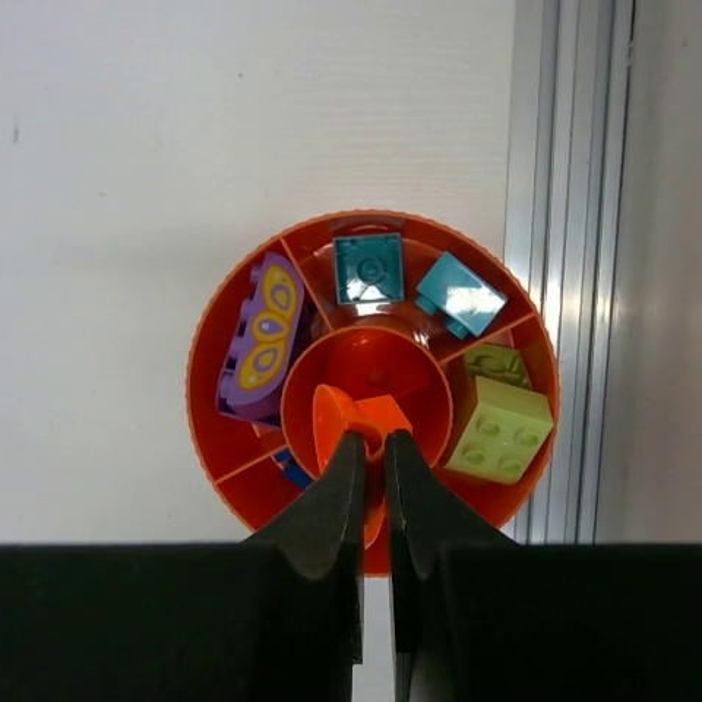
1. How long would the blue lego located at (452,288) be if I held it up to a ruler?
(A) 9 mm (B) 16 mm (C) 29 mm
(C)
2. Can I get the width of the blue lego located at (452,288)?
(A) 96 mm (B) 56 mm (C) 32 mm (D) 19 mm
(D)
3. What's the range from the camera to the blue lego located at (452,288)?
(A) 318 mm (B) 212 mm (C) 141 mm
(B)
